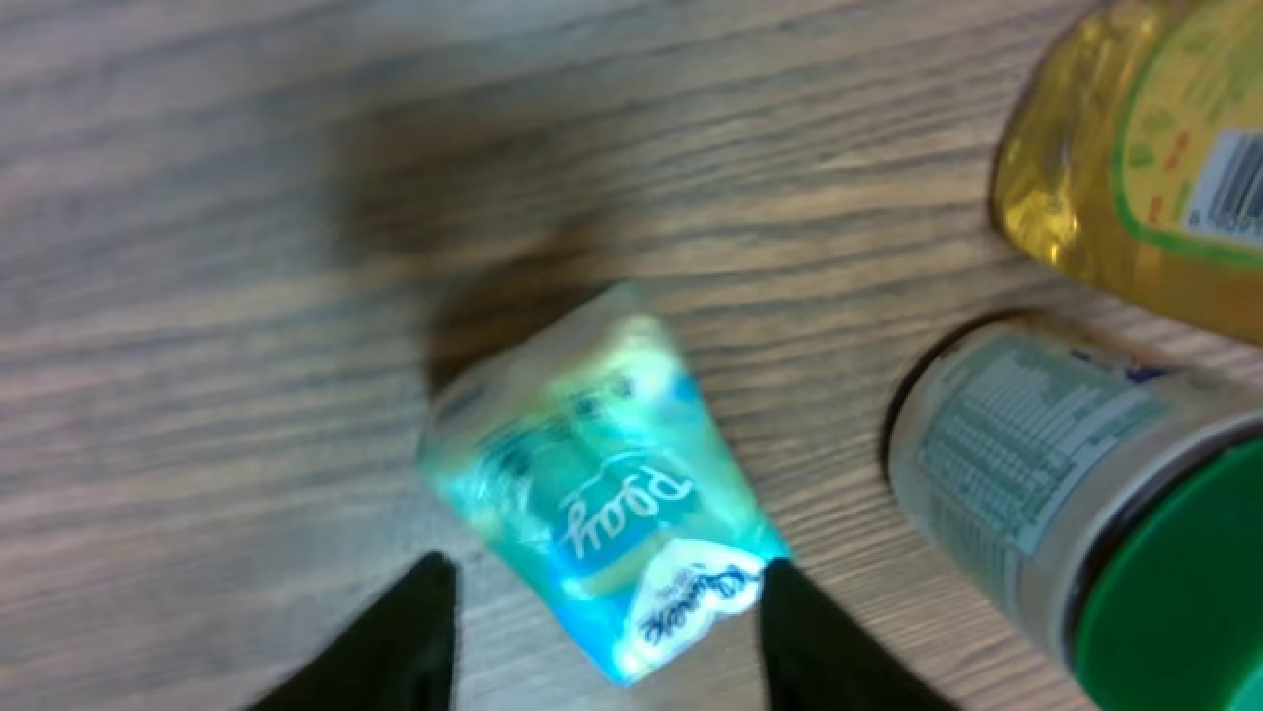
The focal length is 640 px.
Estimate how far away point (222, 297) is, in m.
0.119
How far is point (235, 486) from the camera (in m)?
0.134
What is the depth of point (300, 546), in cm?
14.2
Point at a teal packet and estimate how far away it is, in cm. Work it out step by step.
Pixel: (577, 455)
Edges: (505, 558), (712, 420)
Size in the image = √((712 − 505)² + (558 − 420)²) = 249 px
Real size ≈ 4.6 cm
Depth = focal length × real size / size in the image = 640 × 4.6 / 249 = 11.8 cm
